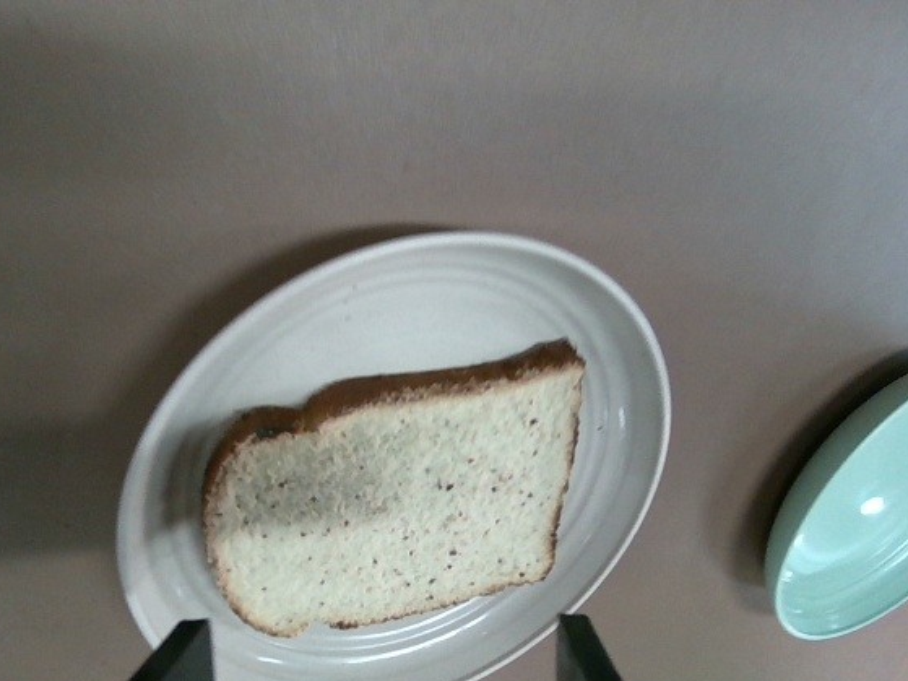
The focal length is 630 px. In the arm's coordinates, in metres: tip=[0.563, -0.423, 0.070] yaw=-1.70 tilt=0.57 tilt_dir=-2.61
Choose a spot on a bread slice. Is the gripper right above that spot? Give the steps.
Bread slice: at (400, 496)
Going straight down, the gripper lands at: (330, 496)
Error right in the picture ≈ 0.025 m
Error up in the picture ≈ -0.008 m
Picture right, in the arm's axes = (cos(yaw), sin(yaw)) = (cos(-1.70), sin(-1.70)) = (-0.129, -0.992)
Picture up, in the arm's axes = (-sin(yaw), cos(yaw)) = (0.992, -0.129)
Move = error right × picture right + error up × picture up = 0.025 × (-0.129, -0.992) + (-0.008) × (0.992, -0.129) = (-0.011, -0.024) m
Goal = tip + move = (0.563, -0.423) + (-0.011, -0.024) = (0.552, -0.447) m
Length of the move = √((-0.011)² + (-0.024)²) = 0.026 m
Lined up (within 0.02 m)? 0.026 ≥ 0.02, so no
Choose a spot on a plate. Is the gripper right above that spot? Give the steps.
Plate: at (441, 299)
Going straight down, the gripper lands at: (330, 496)
Error right in the picture ≈ 0.047 m
Error up in the picture ≈ 0.059 m
Picture right, in the arm's axes = (cos(yaw), sin(yaw)) = (cos(-1.70), sin(-1.70)) = (-0.129, -0.992)
Picture up, in the arm's axes = (-sin(yaw), cos(yaw)) = (0.992, -0.129)
Move = error right × picture right + error up × picture up = 0.047 × (-0.129, -0.992) + 0.059 × (0.992, -0.129) = (0.052, -0.054) m
Goal = tip + move = (0.563, -0.423) + (0.052, -0.054) = (0.615, -0.477) m
Length of the move = √(0.052² + (-0.054)²) = 0.075 m
Lined up (within 0.02 m)? 0.075 ≥ 0.02, so no
